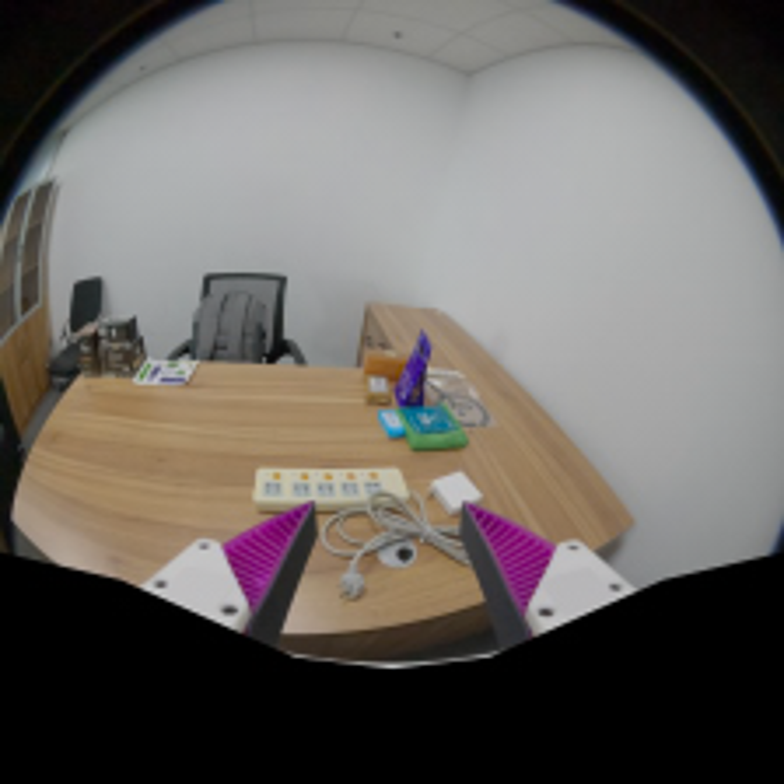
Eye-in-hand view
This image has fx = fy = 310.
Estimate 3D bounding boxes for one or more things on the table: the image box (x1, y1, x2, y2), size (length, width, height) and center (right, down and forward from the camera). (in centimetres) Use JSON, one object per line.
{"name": "coiled gray cable", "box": [318, 490, 469, 598], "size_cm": [23.7, 16.1, 3.3], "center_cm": [-0.2, 23.6, 45.6]}
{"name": "white square adapter", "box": [430, 472, 483, 514], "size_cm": [7.8, 7.4, 3.1], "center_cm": [12.4, 20.1, 56.6]}

